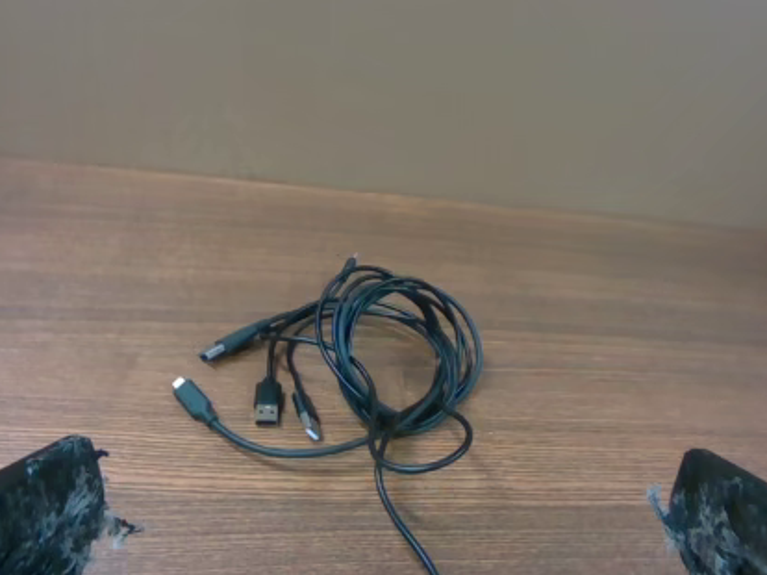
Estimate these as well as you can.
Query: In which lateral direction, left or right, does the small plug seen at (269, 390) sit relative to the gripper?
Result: left
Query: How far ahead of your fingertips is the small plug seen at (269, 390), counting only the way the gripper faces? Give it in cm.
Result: 20.5
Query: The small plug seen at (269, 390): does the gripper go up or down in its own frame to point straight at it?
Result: down
